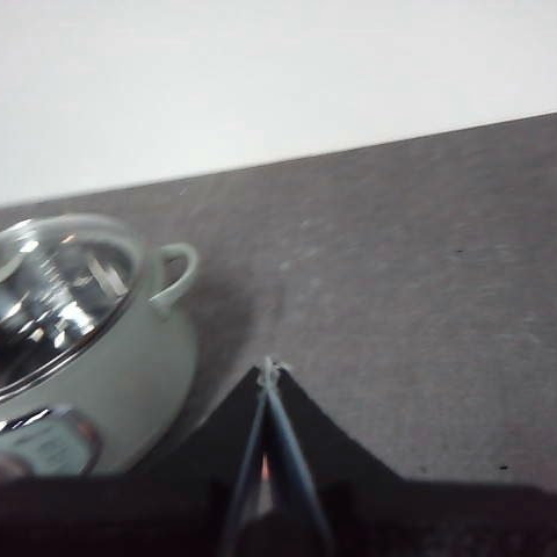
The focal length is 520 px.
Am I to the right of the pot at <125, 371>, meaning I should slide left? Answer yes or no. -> yes
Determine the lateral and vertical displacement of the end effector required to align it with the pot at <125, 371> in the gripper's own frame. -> 10.4 cm to the left / 12.5 cm down
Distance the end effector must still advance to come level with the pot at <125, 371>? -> 20.8 cm
